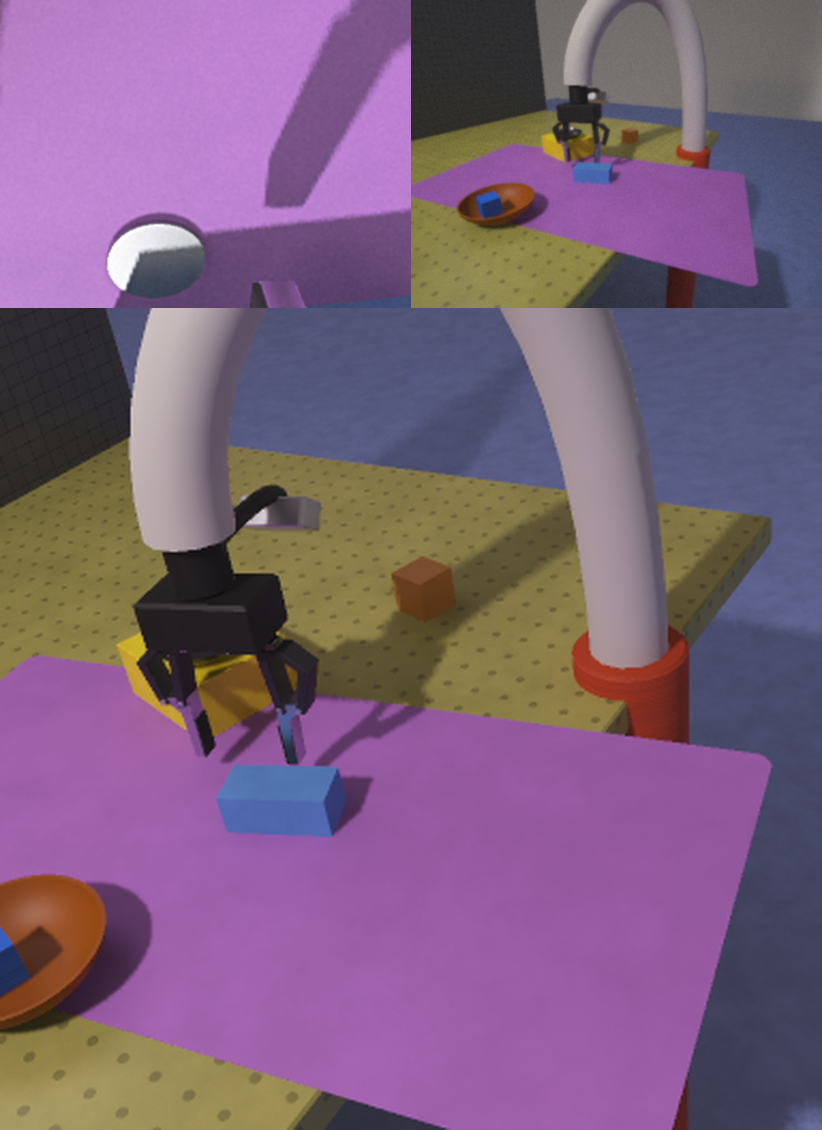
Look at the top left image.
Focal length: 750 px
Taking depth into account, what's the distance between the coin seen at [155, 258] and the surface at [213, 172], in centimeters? about 2.7 centimeters
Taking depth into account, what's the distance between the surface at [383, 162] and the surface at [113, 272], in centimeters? about 6.8 centimeters
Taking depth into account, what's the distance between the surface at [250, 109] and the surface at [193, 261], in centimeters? about 4.2 centimeters
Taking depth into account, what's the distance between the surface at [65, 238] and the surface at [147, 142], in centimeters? about 3.2 centimeters
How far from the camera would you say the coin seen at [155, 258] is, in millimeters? about 182 millimeters
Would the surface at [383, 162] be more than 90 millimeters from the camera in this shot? yes
